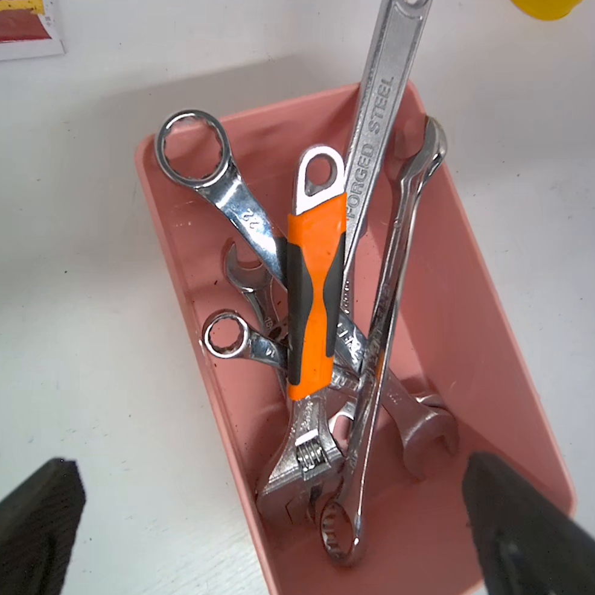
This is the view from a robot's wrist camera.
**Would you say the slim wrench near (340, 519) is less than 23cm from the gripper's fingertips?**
Yes

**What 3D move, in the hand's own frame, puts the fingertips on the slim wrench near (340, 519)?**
Right: 3.6cm, then down: 14.4cm, then forward: 7.6cm

